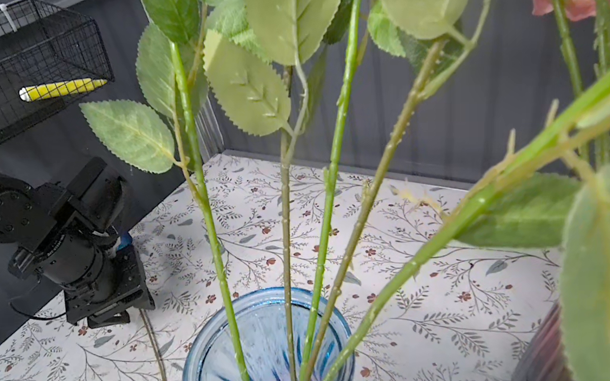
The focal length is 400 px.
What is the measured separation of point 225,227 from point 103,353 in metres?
0.27

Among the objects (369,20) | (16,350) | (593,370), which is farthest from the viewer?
(16,350)

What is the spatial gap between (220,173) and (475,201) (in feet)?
2.50

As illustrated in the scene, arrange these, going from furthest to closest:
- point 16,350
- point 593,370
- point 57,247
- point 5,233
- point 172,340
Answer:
1. point 16,350
2. point 172,340
3. point 57,247
4. point 5,233
5. point 593,370

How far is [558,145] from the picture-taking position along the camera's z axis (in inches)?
3.84

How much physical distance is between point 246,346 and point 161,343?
33.1 centimetres

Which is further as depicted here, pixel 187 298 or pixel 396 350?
pixel 187 298

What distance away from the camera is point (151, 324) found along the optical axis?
54.7 centimetres

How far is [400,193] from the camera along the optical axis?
0.65 metres

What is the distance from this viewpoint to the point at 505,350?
42.1 centimetres

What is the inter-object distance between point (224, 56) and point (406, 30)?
3.01 inches

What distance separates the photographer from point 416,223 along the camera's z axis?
602 mm

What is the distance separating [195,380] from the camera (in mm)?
212

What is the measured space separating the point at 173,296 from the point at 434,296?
1.237 feet

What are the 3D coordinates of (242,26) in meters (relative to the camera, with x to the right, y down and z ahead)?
(-0.033, -0.076, 0.209)

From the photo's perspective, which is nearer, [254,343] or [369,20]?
[369,20]

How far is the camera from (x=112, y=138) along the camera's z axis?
213 mm

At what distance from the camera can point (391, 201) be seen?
2.148ft

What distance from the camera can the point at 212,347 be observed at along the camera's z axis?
23.4 cm

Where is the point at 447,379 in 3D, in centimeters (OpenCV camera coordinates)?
(14.8, 18.7, 40.6)

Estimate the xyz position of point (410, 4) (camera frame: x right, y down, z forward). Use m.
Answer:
(0.035, -0.058, 0.146)

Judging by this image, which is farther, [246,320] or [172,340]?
[172,340]

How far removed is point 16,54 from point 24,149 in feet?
0.45
